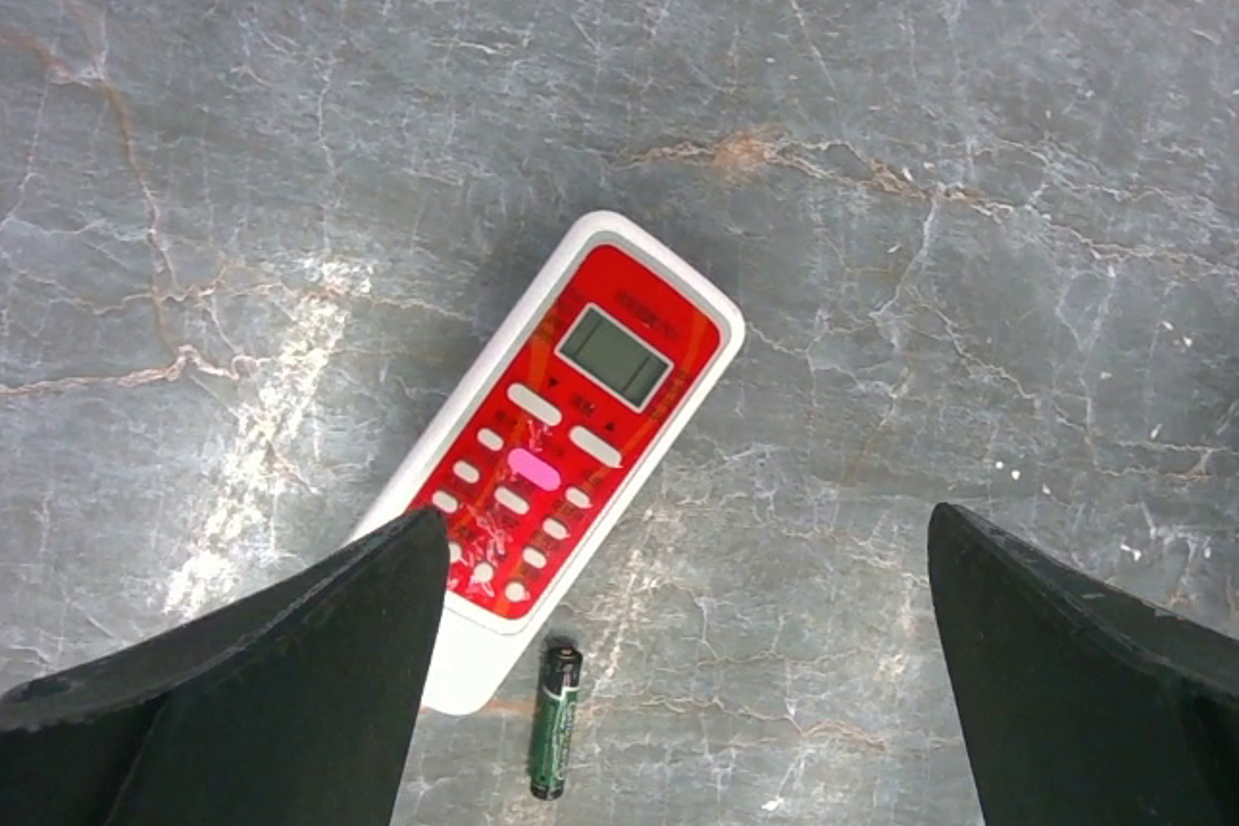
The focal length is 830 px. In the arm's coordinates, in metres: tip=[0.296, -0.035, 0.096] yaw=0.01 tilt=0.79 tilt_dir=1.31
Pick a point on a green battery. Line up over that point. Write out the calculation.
Green battery: pixel (560, 663)
Going straight down, the gripper lands at: (616, 463)
Offset right in the image ~ -0.015 m
Offset up in the image ~ -0.058 m
Image right, in the arm's axes = (cos(yaw), sin(yaw)) = (cos(0.01), sin(0.01)) = (1.000, 0.010)
Image up, in the arm's axes = (-sin(yaw), cos(yaw)) = (-0.010, 1.000)
Move = offset right * image right + offset up * image up = -0.015 * (1.000, 0.010) + (-0.058) * (-0.010, 1.000) = (-0.014, -0.058) m
Goal = tip + move = (0.296, -0.035) + (-0.014, -0.058) = (0.282, -0.093) m
Distance to move = sqrt((-0.014)**2 + (-0.058)**2) = 0.060 m
Lined up before the move (within 0.02 m)? 0.060 >= 0.02, so no
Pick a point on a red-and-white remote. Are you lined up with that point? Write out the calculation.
Red-and-white remote: pixel (531, 459)
Going straight down, the gripper lands at: (616, 463)
Offset right in the image ~ -0.022 m
Offset up in the image ~ 0.002 m
Image right, in the arm's axes = (cos(yaw), sin(yaw)) = (cos(0.01), sin(0.01)) = (1.000, 0.010)
Image up, in the arm's axes = (-sin(yaw), cos(yaw)) = (-0.010, 1.000)
Move = offset right * image right + offset up * image up = -0.022 * (1.000, 0.010) + 0.002 * (-0.010, 1.000) = (-0.022, 0.002) m
Goal = tip + move = (0.296, -0.035) + (-0.022, 0.002) = (0.274, -0.033) m
Distance to move = sqrt((-0.022)**2 + 0.002**2) = 0.022 m
Lined up (within 0.02 m)? 0.022 >= 0.02, so no
